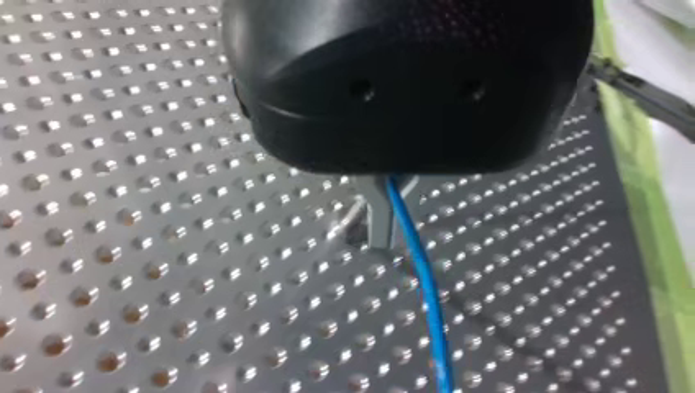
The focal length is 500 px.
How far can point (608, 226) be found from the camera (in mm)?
369

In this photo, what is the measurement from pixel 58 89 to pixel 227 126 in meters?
0.081

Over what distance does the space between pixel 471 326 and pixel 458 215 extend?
73mm

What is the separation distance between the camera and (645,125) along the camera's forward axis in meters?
0.470

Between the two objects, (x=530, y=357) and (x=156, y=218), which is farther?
(x=530, y=357)

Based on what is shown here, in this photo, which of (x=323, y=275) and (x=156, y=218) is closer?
(x=156, y=218)

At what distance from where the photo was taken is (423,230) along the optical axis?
29.1 cm

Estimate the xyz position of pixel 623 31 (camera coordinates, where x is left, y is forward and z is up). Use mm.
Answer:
(-322, 595, 215)

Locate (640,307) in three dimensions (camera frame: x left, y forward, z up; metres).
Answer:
(-0.192, 0.335, -0.064)

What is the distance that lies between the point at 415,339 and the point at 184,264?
11.7 centimetres

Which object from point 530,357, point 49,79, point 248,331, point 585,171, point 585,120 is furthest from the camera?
point 585,120

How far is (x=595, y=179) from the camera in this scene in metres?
0.397

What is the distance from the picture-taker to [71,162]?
0.224 metres

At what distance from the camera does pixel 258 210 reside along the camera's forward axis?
0.252 meters

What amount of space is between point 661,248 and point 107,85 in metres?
0.394

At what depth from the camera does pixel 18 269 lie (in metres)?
0.192

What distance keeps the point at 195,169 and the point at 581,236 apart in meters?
0.261

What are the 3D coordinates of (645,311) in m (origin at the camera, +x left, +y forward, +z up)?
(-0.195, 0.334, -0.067)

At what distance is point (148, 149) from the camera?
24.4 cm

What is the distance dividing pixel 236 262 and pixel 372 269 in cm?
7.2

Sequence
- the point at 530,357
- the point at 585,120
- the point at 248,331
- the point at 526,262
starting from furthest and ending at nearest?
the point at 585,120 > the point at 526,262 > the point at 530,357 > the point at 248,331

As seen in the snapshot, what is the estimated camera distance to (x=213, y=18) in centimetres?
31.4

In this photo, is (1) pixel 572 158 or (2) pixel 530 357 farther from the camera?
(1) pixel 572 158
